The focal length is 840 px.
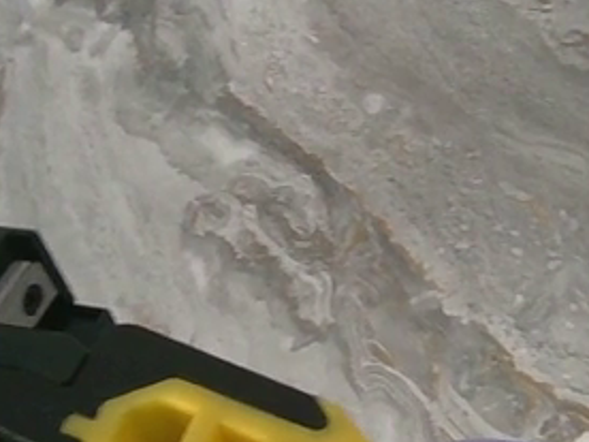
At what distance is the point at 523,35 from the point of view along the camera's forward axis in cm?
35.3

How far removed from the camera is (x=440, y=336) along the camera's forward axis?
0.332 m

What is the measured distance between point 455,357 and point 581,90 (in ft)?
0.386

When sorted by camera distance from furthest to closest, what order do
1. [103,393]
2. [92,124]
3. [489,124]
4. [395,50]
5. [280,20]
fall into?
1. [92,124]
2. [280,20]
3. [395,50]
4. [489,124]
5. [103,393]

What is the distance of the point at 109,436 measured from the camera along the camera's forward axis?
0.123 m

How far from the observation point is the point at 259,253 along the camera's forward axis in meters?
0.390

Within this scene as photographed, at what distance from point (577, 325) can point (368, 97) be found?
14.3 centimetres

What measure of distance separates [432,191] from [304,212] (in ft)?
0.205

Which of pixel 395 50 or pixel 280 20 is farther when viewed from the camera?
pixel 280 20

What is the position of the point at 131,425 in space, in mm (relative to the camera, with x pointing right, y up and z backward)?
(-25, -31, -126)

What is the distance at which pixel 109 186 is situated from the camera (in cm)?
45.3

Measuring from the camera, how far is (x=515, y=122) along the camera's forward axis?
34.2cm

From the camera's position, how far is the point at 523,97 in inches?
13.56

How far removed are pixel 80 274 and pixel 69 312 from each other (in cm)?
28.9

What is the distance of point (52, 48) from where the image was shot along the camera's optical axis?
1.689ft

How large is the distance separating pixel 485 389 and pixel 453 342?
23 mm

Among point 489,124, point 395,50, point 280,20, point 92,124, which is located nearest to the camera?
point 489,124

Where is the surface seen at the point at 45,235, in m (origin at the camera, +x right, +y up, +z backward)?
(-0.139, -0.009, -0.468)

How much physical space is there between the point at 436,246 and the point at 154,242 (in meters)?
0.152

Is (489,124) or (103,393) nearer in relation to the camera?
(103,393)

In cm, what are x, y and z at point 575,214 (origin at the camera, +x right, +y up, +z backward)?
(10.8, 0.2, -31.8)

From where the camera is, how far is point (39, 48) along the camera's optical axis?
20.52 inches

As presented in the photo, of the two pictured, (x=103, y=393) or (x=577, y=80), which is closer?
(x=103, y=393)
